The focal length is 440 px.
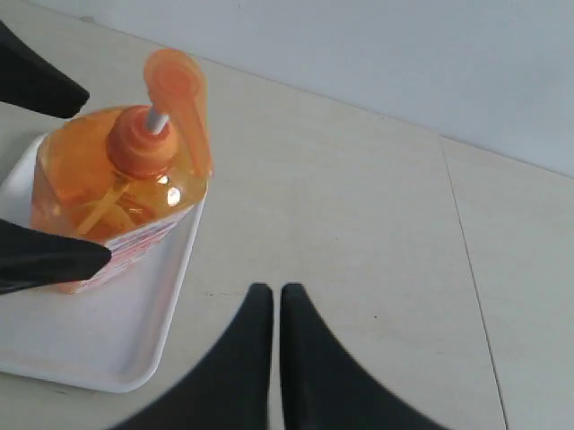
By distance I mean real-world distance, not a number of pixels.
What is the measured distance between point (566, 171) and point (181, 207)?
2.504 feet

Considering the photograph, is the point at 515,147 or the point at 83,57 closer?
the point at 83,57

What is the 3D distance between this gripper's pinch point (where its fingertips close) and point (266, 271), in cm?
36.3

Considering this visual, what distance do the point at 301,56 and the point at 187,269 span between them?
1.260ft

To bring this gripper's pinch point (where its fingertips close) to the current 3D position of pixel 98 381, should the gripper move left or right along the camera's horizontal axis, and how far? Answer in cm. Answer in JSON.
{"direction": "left", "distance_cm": 14.9}

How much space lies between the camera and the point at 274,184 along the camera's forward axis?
1.862ft

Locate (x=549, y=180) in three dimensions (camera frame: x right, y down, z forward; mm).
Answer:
(462, -28, 779)

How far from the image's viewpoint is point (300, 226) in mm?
535

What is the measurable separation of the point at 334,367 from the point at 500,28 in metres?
0.664

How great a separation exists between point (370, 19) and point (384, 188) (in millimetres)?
237

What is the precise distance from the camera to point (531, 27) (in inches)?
24.00

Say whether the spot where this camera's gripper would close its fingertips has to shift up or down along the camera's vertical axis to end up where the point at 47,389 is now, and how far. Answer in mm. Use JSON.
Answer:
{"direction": "down", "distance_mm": 119}

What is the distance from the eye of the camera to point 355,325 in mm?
471

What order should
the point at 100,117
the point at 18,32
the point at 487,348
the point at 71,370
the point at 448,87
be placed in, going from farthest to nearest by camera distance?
1. the point at 448,87
2. the point at 18,32
3. the point at 487,348
4. the point at 71,370
5. the point at 100,117

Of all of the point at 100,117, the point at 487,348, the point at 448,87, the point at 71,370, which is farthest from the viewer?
the point at 448,87

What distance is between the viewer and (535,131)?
74.5 cm

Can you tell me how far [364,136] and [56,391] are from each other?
0.521m

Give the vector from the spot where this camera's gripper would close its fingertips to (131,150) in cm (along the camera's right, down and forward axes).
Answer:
(-9.1, -6.0, 14.5)

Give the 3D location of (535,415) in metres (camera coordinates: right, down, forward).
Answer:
(0.266, 0.232, 0.471)

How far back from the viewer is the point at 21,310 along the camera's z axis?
0.381m

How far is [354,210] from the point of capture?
1.910ft

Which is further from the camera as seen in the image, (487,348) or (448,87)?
(448,87)

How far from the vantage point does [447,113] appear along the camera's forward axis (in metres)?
0.733

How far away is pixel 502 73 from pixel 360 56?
0.215 meters

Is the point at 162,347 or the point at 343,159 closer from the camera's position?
the point at 162,347

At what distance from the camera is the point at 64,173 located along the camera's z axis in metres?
0.261

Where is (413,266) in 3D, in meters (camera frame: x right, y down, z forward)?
(0.159, 0.087, 0.550)
